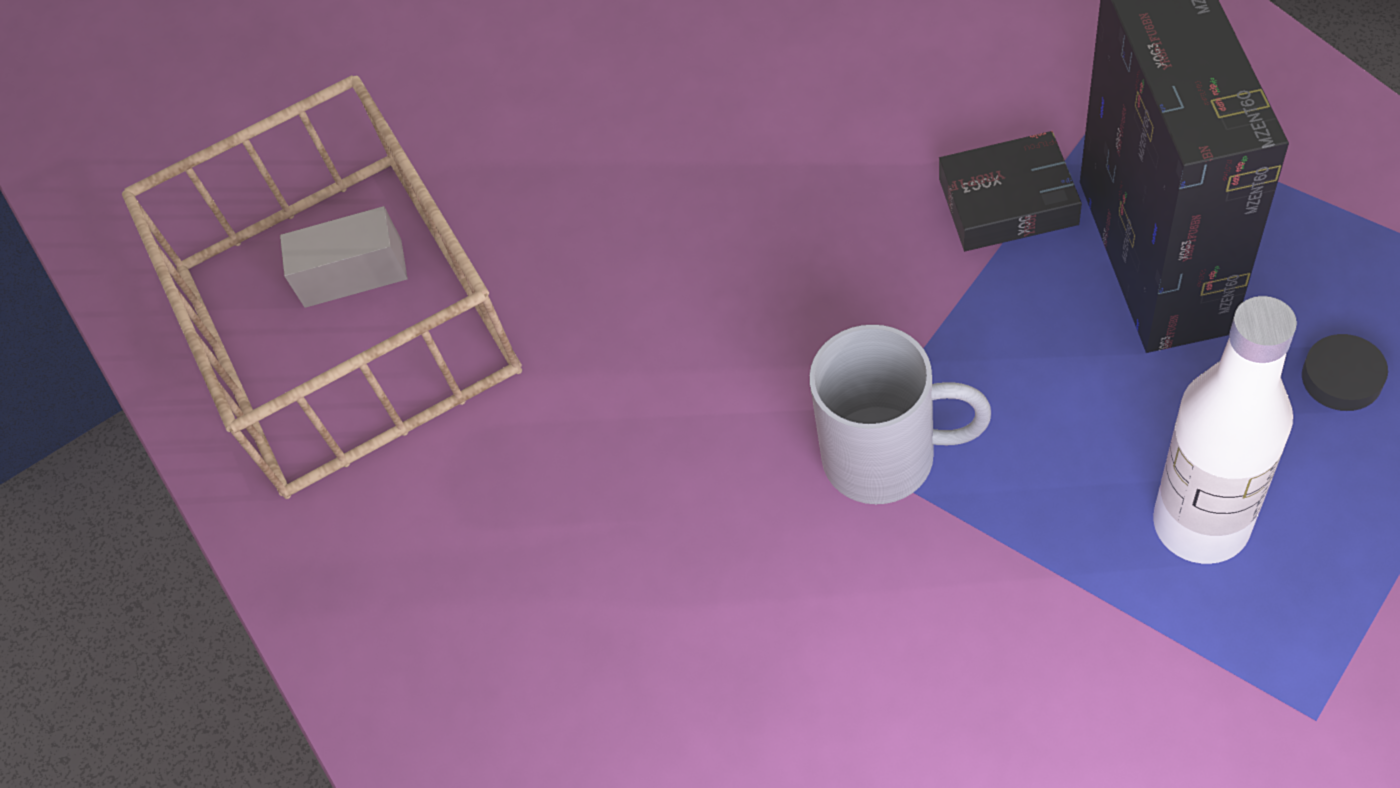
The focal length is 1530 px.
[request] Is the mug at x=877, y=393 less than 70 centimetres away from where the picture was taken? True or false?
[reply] False
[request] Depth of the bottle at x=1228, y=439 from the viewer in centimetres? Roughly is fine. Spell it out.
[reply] Eighty-four centimetres
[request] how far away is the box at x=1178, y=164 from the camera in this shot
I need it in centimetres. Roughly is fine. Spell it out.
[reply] Eighty-eight centimetres
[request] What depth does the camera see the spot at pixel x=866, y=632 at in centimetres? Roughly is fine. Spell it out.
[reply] Ninety-seven centimetres
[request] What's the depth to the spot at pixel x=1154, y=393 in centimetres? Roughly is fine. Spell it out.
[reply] One hundred three centimetres
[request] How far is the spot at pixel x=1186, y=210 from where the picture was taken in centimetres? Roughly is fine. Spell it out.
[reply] Ninety-one centimetres
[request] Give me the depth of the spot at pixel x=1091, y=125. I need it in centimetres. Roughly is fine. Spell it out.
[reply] One hundred five centimetres
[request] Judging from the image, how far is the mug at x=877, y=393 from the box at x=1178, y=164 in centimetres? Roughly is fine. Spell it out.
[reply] Twenty-five centimetres
